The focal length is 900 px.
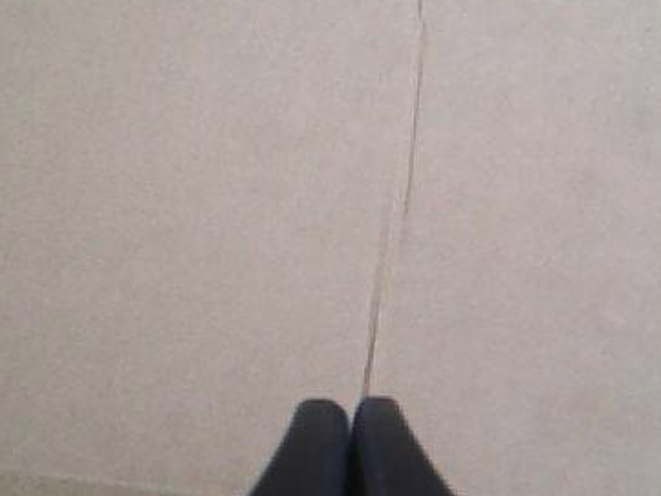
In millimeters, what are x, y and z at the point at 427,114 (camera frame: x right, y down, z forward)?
(33, -46, 306)

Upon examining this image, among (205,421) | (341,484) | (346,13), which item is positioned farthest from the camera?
(346,13)

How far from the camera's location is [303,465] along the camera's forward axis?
99mm

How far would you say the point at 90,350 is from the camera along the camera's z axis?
0.28m

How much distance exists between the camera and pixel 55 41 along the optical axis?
309mm

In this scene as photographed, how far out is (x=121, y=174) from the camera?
0.974 feet

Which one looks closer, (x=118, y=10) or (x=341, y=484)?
(x=341, y=484)

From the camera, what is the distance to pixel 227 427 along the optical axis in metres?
0.28

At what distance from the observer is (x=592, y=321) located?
29.0 centimetres

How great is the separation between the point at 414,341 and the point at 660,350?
0.255ft

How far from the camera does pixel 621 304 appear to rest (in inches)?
11.48

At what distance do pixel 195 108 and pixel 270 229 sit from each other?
5.0cm

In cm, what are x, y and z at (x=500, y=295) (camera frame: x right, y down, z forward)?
(5.5, 1.5, 29.1)

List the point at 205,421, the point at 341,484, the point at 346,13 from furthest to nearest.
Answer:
the point at 346,13 → the point at 205,421 → the point at 341,484

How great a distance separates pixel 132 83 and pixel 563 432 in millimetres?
180

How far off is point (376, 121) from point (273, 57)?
0.138 feet

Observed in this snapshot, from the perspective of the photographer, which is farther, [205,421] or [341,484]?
[205,421]

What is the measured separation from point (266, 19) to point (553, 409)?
162mm

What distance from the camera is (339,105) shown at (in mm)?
306

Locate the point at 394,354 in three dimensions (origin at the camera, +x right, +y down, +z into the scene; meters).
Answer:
(0.020, 0.033, 0.285)

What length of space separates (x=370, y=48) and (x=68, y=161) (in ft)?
0.36

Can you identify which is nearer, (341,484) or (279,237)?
(341,484)

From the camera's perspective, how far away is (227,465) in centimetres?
27.4
